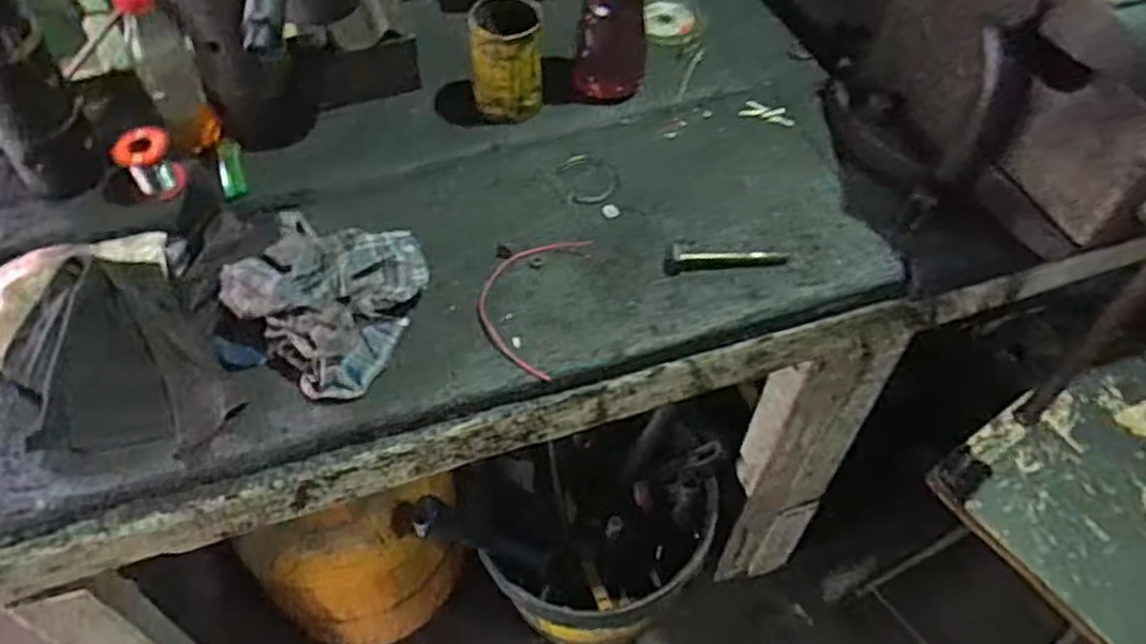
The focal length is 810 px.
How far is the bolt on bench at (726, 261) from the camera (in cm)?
77.4
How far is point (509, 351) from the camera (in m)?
0.75
